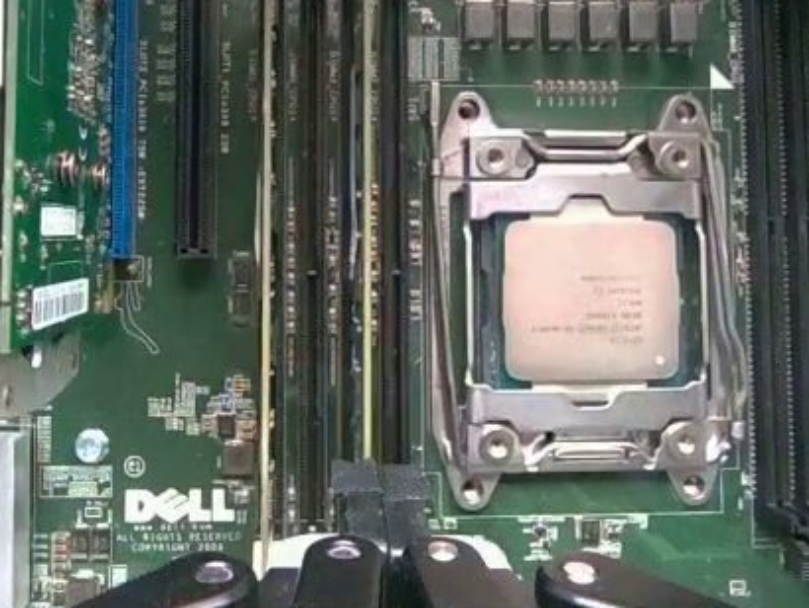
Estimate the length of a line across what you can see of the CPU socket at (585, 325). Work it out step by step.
Actual size ≈ 8.3 cm
Endpoints: (582, 131), (588, 470)
Size in the image = √((588 - 582)² + (470 - 131)²) = 339 px
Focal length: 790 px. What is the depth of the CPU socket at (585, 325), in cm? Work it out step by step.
Distance from the camera = focal length × actual size / size in the image = 790 × 8.3 / 339 = 19.3 cm
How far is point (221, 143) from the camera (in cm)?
19.5
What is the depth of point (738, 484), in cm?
19.5
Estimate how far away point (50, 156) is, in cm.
14.0
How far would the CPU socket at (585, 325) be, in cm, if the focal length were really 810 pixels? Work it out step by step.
Distance from the camera = focal length × actual size / size in the image = 810 × 8.3 / 339 = 19.8 cm
